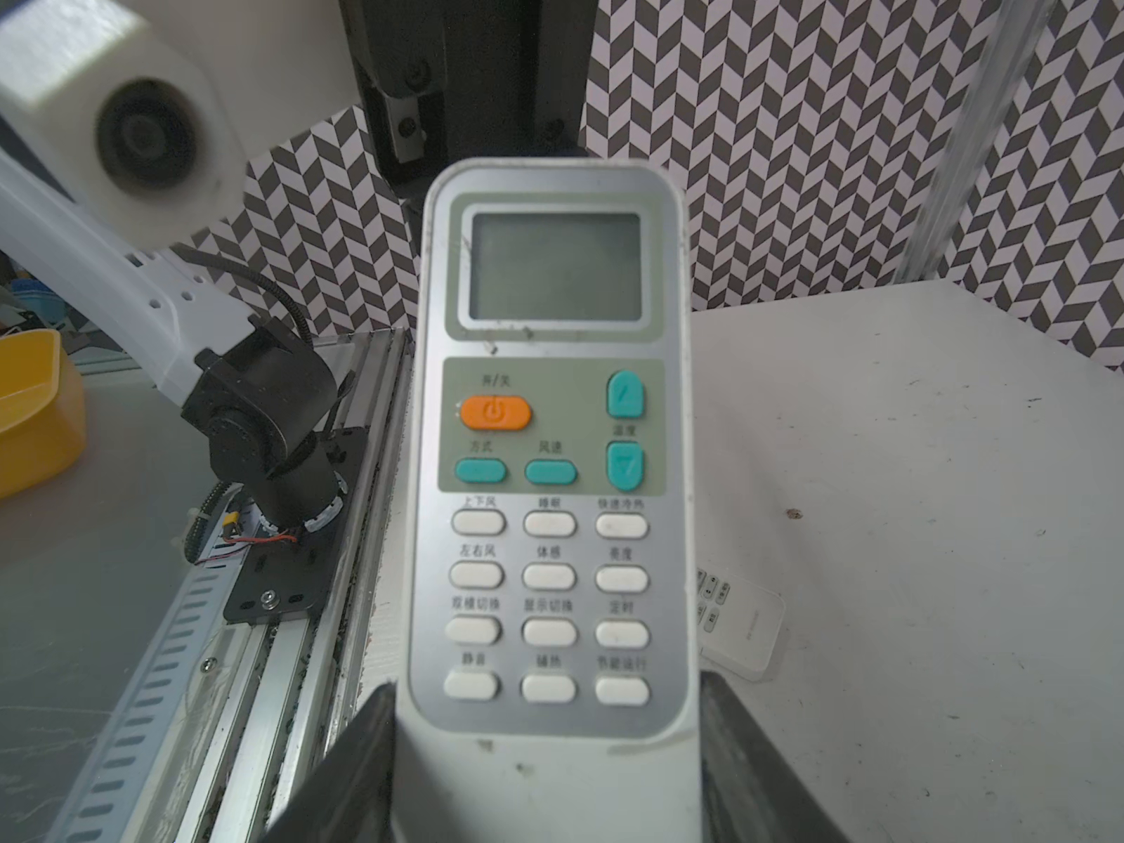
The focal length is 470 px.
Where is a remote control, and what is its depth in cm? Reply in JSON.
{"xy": [546, 709], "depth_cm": 7.9}
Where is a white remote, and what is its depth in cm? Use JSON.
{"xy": [738, 610], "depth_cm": 31.2}
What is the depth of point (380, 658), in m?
0.312
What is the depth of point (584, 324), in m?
0.094
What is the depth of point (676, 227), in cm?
9.7
